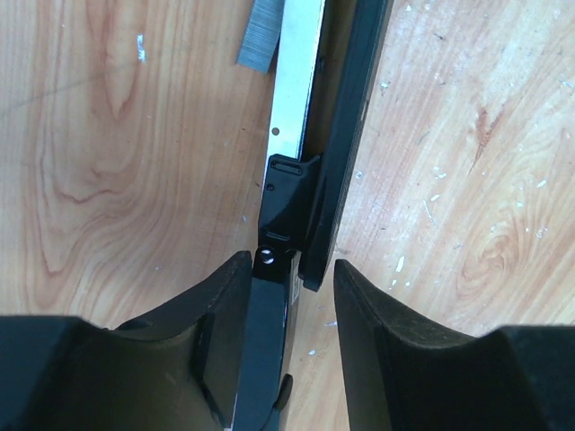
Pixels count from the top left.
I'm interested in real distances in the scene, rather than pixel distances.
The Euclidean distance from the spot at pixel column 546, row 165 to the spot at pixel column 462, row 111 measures 5.4 cm.
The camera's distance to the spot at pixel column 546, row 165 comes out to 16.8 cm.
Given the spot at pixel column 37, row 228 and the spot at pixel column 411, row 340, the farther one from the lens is the spot at pixel column 37, row 228.
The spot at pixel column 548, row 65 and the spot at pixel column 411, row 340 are 15.3 cm apart.
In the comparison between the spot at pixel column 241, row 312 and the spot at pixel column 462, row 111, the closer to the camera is the spot at pixel column 241, row 312.
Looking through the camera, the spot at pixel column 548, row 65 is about 15.0 cm away.
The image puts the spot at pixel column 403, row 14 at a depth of 13.8 cm.
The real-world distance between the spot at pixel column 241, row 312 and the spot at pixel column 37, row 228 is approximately 10.7 cm.
